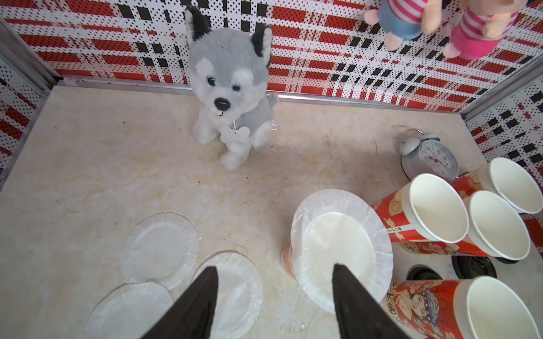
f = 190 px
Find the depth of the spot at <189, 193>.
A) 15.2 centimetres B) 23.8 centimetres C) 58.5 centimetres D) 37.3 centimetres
D) 37.3 centimetres
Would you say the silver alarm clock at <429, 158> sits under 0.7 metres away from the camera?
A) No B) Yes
B) Yes
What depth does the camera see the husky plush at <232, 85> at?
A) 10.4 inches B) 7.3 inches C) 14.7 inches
A) 10.4 inches
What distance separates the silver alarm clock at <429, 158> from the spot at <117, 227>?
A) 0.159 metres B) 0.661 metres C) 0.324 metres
B) 0.661 metres
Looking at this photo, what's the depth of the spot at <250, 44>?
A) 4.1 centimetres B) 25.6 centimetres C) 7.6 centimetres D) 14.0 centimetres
B) 25.6 centimetres
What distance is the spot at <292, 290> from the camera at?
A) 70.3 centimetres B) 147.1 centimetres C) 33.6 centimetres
C) 33.6 centimetres
